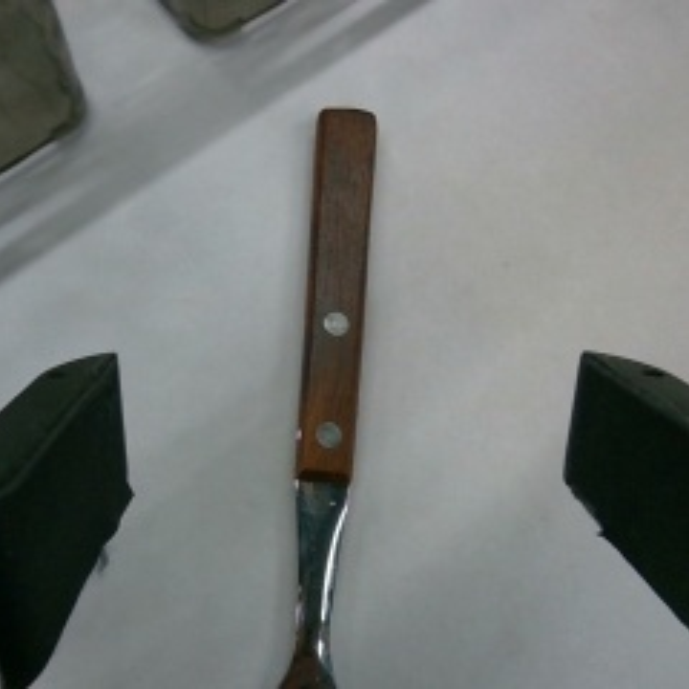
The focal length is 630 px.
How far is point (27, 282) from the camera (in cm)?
15.7
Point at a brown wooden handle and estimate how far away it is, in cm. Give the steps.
Location: (345, 124)
Edge pixels: (323, 481), (347, 111)
Apparent size = √((347 − 323)² + (481 − 111)²) = 371 px
True size ≈ 9.6 cm
Distance from the camera = focal length × true size / apparent size = 630 × 9.6 / 371 = 16.3 cm
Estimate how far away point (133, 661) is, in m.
0.136
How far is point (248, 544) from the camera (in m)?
0.145
